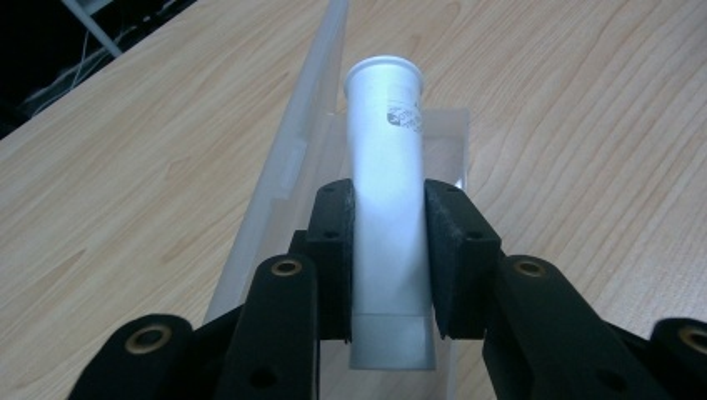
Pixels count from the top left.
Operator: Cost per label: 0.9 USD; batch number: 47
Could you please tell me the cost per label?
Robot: The cost per label is 0.9 USD.
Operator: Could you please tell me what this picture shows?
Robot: A black gripper holds a white tube over a clear plastic container on a wooden-looking table.
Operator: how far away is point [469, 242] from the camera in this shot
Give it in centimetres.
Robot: 7.3 cm
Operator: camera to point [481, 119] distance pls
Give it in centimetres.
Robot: 19.9 cm
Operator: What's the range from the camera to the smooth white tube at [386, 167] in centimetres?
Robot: 10.0 cm
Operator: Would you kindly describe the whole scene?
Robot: Two black gripper jaws are closed around a white tube with a small printed mark near its top. Below it is a clear plastic container, resting on a light surface with a wood-grain pattern. A dark area with some cables is visible in the top left corner.
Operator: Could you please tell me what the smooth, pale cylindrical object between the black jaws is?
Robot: A white tube
